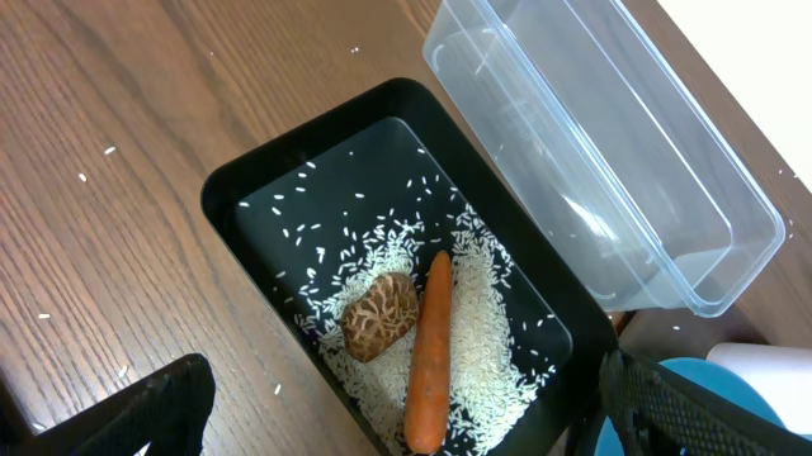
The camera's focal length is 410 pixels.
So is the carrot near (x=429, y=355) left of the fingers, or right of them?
To center on the carrot near (x=429, y=355), the arm must translate right.
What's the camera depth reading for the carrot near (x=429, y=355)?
The photo places the carrot near (x=429, y=355) at a depth of 27.4 cm.
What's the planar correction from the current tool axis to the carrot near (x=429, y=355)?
The sideways and vertical offset from the gripper's axis to the carrot near (x=429, y=355) is 1.4 cm to the right and 12.4 cm down.
